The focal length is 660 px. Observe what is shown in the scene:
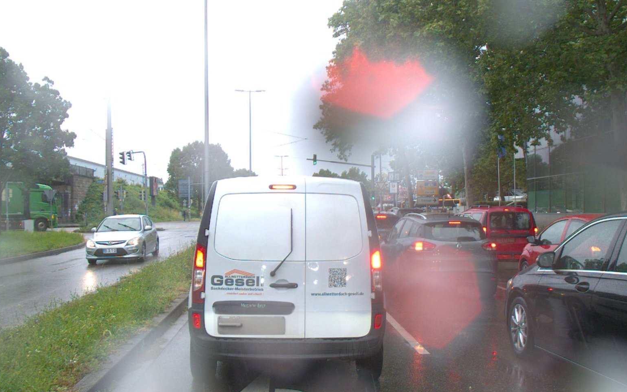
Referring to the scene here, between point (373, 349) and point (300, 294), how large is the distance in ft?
2.51

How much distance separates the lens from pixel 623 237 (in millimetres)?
5376

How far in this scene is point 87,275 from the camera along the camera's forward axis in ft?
53.9

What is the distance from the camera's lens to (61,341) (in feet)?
20.5

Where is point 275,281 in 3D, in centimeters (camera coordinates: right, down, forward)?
(-31, 68, 543)

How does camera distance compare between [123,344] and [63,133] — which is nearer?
[123,344]

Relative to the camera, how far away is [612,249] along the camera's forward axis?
17.6 feet

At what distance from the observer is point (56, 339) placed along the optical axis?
6.37m

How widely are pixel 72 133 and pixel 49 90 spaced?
219 centimetres

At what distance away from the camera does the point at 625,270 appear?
5281mm

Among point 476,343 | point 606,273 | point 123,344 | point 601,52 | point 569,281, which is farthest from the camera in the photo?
point 601,52

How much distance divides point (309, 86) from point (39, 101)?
29083 mm

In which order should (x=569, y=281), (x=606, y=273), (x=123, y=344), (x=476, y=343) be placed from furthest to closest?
(x=476, y=343)
(x=123, y=344)
(x=569, y=281)
(x=606, y=273)

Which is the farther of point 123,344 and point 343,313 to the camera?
point 123,344

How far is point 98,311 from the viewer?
833 centimetres

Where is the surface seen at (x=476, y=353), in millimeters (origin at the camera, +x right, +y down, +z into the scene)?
(2791, 2569, 11255)

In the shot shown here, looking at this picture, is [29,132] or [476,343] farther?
[29,132]

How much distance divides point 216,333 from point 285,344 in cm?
58

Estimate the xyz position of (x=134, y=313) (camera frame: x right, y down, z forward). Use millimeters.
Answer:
(-2131, 1328, 7735)

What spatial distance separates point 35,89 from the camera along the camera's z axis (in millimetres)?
31648

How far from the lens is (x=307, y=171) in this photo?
5.57 m

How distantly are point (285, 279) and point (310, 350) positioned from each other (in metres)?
0.59

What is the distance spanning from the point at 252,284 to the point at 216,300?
33 centimetres
